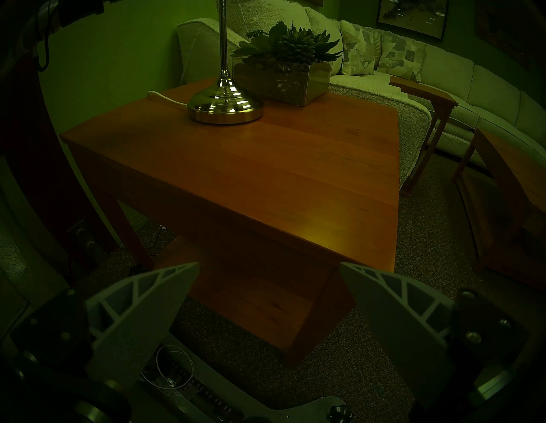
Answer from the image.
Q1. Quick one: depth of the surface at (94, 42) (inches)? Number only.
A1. 19.1

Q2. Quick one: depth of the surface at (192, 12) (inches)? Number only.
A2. 29.0

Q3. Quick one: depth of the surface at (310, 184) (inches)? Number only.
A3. 9.6

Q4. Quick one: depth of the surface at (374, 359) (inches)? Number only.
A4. 23.2

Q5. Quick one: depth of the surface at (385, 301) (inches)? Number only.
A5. 2.9

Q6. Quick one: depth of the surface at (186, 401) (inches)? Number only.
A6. 17.6

